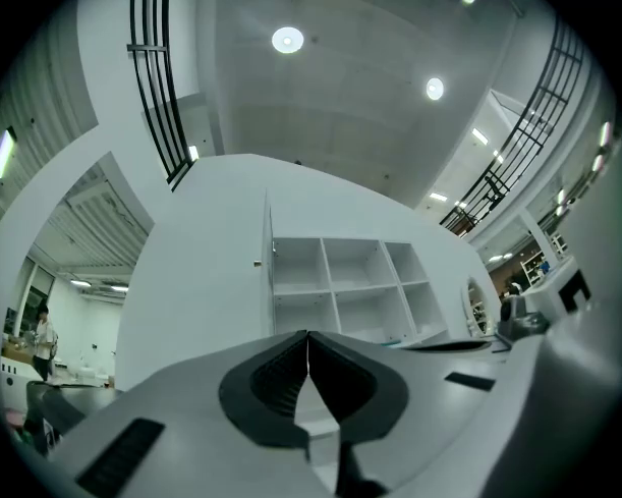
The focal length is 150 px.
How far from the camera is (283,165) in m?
1.873

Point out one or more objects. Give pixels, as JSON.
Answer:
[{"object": "small knob", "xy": [258, 264]}, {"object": "shelves", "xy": [339, 287]}, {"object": "door", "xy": [267, 283]}]

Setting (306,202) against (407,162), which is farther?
(407,162)

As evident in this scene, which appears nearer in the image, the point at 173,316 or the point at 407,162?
the point at 173,316

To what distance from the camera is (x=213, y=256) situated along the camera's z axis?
934mm

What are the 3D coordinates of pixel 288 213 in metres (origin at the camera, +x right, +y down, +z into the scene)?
(-0.192, -0.309, 1.296)

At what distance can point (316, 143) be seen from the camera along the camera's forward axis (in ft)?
11.493

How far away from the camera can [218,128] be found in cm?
240.7

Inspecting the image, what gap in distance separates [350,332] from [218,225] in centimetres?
121.1

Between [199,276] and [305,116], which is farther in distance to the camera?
[305,116]

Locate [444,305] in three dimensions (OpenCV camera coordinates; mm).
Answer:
(1117, 457, 1005)

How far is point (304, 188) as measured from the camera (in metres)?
1.578

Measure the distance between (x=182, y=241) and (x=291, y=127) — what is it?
12.051ft

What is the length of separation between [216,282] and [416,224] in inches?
78.98

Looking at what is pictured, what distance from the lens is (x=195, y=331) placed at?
649mm

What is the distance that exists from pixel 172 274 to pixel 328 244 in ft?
3.444

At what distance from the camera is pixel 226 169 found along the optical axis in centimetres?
165.4

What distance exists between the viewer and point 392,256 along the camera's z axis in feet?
3.492
